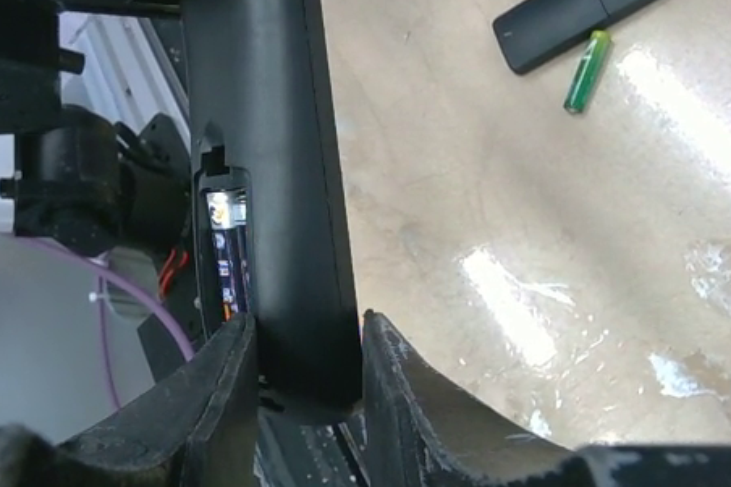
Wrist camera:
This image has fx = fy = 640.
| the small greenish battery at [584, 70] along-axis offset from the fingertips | 20.3 cm |
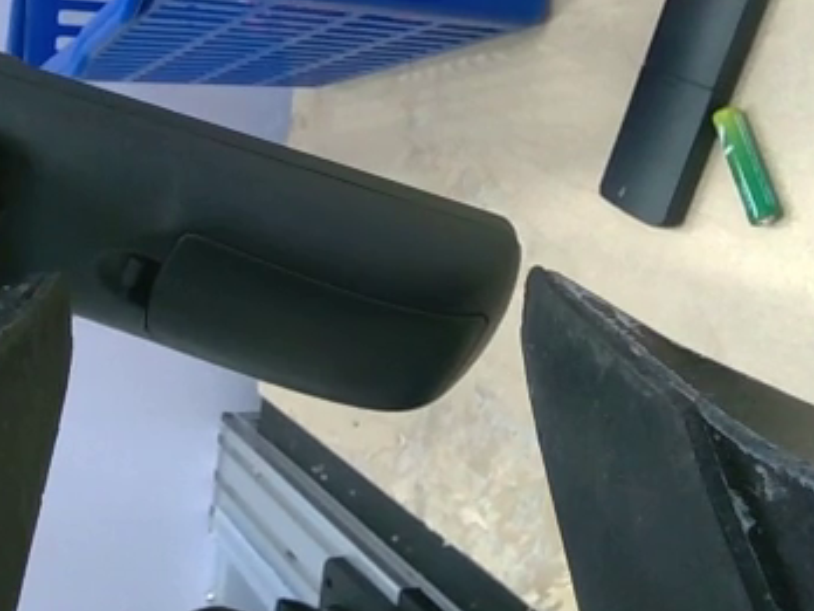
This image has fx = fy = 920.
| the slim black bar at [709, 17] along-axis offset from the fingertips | 17.7 cm |
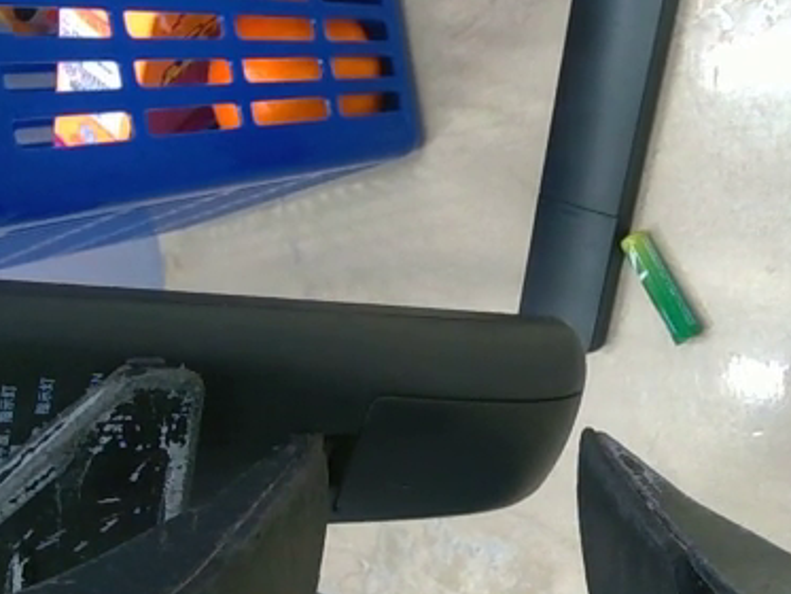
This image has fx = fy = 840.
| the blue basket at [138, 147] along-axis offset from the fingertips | 13.7 cm |
